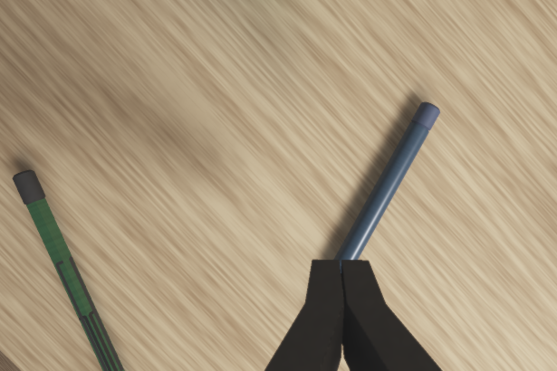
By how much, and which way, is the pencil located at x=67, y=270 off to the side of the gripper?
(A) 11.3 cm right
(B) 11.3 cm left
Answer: B
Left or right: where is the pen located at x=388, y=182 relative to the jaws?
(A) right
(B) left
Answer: A
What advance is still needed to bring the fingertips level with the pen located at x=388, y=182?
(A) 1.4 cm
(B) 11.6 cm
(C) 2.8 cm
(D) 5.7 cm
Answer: D
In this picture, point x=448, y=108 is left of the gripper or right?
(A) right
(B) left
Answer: A
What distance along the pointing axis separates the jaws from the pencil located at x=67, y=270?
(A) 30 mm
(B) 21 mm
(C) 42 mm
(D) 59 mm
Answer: C
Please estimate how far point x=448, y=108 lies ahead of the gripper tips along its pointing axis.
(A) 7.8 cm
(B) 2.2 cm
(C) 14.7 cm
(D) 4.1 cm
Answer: A
